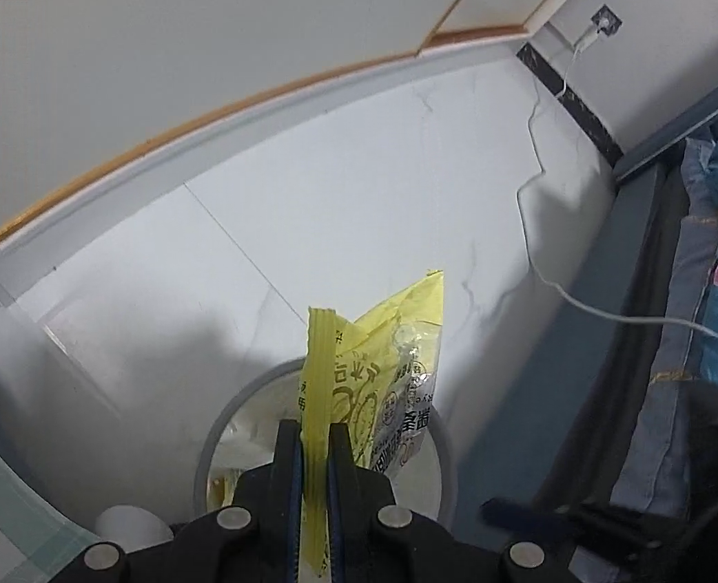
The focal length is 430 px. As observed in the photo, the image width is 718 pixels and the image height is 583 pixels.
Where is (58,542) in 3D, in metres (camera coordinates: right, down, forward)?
(-0.180, 0.150, 0.175)

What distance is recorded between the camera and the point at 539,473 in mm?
394

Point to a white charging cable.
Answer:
(522, 218)

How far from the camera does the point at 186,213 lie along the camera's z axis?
0.551 meters

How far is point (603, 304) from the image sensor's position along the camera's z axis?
631mm

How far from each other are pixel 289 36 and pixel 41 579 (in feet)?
1.828

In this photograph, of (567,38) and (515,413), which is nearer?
(515,413)

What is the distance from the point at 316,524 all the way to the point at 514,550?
7.0 cm

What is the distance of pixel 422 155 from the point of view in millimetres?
806

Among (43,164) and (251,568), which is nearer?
(251,568)

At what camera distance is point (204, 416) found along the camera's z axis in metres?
0.467

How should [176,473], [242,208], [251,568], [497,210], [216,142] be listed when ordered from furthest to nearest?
1. [497,210]
2. [242,208]
3. [216,142]
4. [176,473]
5. [251,568]

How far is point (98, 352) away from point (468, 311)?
565mm

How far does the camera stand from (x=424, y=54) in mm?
763

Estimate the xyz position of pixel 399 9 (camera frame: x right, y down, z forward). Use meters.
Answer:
(0.075, -0.434, 0.548)

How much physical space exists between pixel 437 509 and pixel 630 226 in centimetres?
81.3

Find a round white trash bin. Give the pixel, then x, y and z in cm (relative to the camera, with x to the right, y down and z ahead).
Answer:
(439,469), at (6.9, 14.3, 32.1)

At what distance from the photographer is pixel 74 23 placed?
21.0 cm

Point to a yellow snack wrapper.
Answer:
(380, 372)

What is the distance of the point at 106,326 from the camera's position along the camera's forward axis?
451 mm
